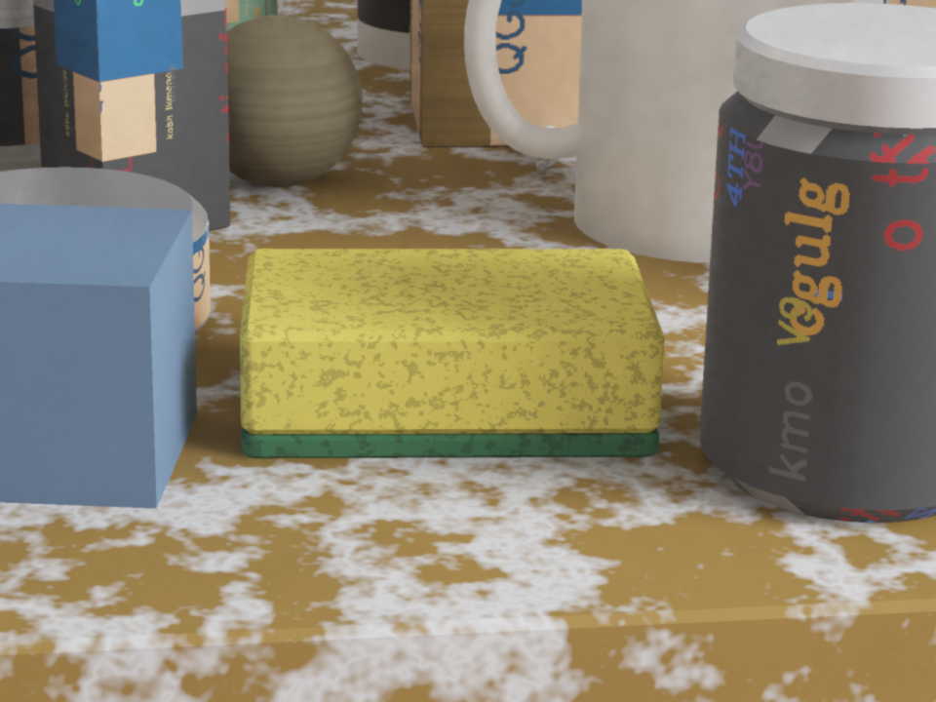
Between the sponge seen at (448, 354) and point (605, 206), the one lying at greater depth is point (605, 206).
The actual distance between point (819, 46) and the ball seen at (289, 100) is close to 26.8 centimeters.
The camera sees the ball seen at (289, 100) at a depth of 73.7 centimeters.
